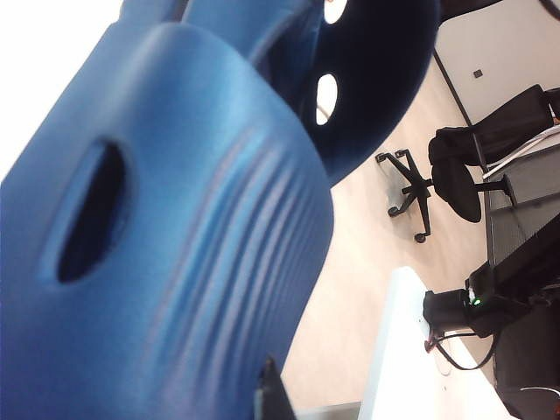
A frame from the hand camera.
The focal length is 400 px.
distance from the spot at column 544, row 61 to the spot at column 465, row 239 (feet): 9
